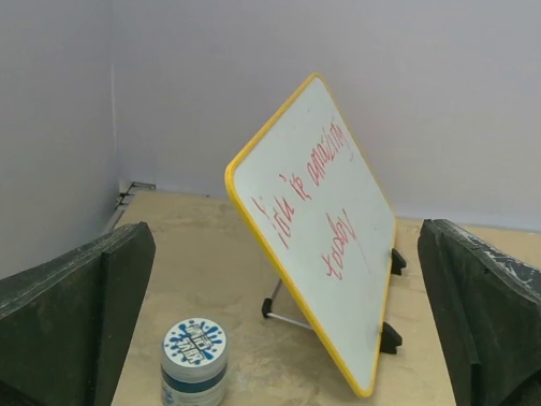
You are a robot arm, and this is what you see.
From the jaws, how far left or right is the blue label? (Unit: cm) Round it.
left: 10 centimeters
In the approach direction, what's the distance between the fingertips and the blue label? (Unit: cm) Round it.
about 6 centimeters
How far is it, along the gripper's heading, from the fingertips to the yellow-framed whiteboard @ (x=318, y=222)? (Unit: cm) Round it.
about 20 centimeters
